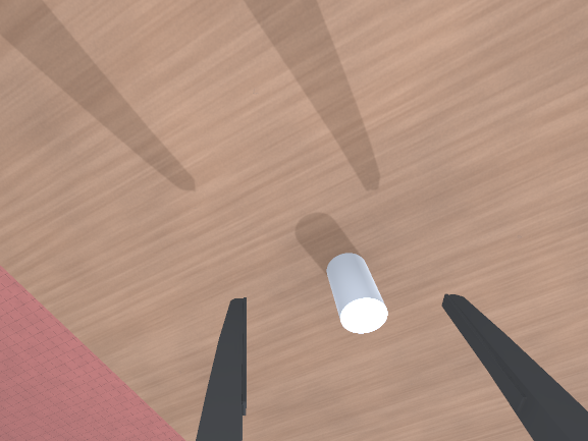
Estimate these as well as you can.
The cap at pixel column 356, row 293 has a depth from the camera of 0.136 metres.
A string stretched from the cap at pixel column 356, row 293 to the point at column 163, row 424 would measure 1.804 metres.
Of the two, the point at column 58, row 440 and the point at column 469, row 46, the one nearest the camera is the point at column 469, row 46.
